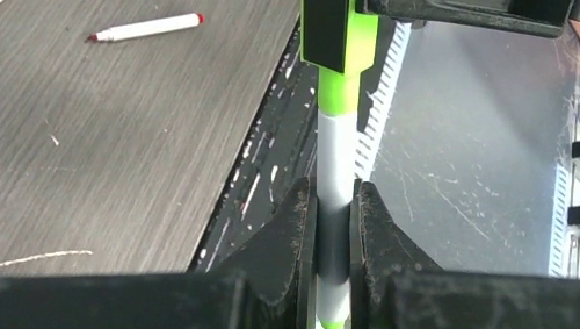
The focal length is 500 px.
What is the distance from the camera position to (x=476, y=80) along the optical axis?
2.009 ft

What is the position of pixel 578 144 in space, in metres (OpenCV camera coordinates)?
(0.448, -0.030, 0.738)

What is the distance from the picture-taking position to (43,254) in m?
0.308

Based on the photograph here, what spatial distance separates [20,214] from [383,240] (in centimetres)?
27.2

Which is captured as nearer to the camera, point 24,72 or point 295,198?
point 295,198

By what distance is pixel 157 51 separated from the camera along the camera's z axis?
36.9 cm

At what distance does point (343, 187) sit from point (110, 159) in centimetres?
25.5

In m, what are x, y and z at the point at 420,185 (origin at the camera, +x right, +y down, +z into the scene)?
(0.136, 0.021, 0.514)

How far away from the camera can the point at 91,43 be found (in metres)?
0.342

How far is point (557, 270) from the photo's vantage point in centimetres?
65.1

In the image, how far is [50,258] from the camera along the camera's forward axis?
31.0 cm

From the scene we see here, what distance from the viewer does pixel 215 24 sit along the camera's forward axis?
0.401 metres

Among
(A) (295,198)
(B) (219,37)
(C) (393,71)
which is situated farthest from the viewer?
(C) (393,71)

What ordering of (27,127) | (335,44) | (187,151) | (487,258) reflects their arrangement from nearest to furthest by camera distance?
(335,44) < (27,127) < (187,151) < (487,258)

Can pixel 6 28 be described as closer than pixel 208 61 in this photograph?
Yes

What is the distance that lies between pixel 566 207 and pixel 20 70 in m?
0.693

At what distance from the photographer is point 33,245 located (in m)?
0.306

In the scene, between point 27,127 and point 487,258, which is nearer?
point 27,127

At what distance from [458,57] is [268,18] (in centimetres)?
28.3

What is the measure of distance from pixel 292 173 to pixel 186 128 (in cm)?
9.8

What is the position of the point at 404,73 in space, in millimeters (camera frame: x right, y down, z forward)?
(124, -98, 530)

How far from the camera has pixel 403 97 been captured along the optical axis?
52.2 cm
